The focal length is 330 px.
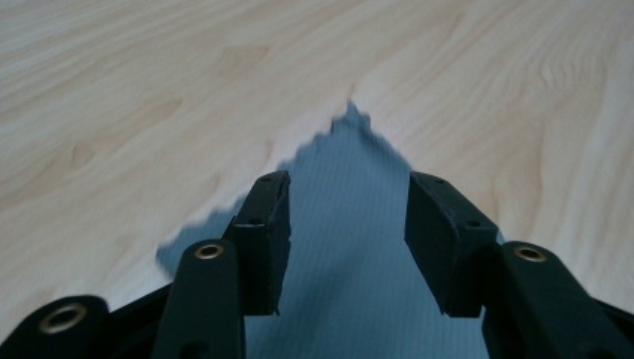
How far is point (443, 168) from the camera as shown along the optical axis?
17.1cm

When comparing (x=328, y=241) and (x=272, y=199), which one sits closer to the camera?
(x=272, y=199)

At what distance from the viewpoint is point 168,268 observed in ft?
0.464

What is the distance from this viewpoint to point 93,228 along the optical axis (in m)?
0.149

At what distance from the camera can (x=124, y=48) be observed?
0.689ft

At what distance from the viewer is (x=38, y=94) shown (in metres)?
0.188

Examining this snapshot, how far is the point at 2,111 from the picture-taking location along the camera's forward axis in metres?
0.182

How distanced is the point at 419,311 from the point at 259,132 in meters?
0.119

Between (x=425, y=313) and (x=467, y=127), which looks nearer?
(x=425, y=313)

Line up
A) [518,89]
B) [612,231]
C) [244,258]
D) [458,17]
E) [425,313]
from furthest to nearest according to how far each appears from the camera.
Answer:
1. [458,17]
2. [518,89]
3. [612,231]
4. [425,313]
5. [244,258]

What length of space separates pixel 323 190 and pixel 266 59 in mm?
102

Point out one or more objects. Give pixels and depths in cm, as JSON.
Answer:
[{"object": "cloth", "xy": [352, 157], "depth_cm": 17.3}]

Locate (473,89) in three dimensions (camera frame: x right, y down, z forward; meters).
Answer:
(0.097, -0.056, 0.200)

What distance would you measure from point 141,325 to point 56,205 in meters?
0.135

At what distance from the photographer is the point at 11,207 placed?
0.503ft

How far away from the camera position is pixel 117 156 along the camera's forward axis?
169 mm

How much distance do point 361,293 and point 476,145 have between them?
0.105 meters

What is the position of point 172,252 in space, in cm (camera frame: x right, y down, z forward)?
(-6.5, 3.2, 14.5)
